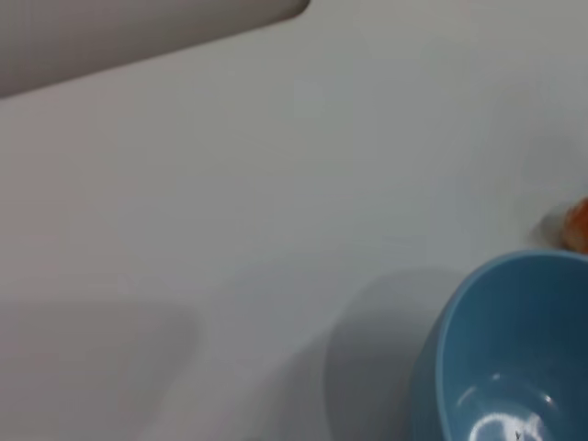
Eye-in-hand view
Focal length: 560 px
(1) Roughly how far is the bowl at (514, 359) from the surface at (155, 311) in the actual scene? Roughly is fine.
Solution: 17cm
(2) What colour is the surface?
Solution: The surface is a pale greyish white.
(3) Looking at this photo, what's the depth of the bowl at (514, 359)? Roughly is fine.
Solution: 26cm
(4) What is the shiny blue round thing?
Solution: It's an open container that looks like a bowl or cup.
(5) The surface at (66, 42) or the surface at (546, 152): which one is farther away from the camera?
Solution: The surface at (546, 152)
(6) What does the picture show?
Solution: A blue, open-topped container stands on a plain pale surface, with a bit of something orange at the right edge and a greyish shape across the top left corner.
